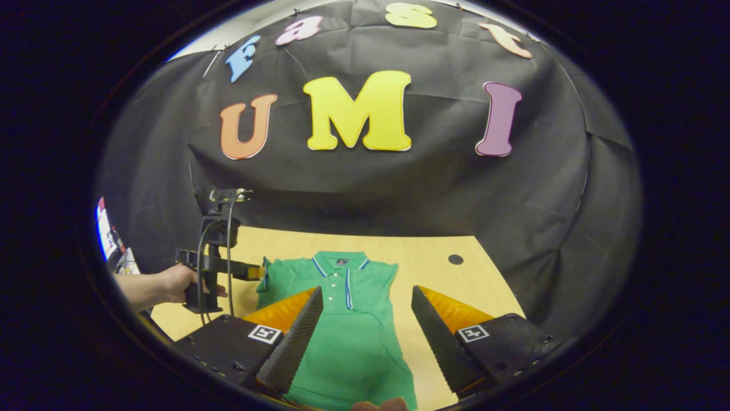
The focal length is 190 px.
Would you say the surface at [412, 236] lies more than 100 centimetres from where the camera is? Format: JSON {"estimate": false}
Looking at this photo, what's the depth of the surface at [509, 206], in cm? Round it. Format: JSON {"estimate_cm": 58}
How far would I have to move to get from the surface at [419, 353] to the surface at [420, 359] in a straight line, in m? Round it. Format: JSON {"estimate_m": 0.02}
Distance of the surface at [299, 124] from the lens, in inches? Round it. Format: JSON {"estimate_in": 21}
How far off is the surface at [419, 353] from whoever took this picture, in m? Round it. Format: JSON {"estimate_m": 0.27}
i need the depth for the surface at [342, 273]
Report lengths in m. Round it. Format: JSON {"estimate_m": 0.49}
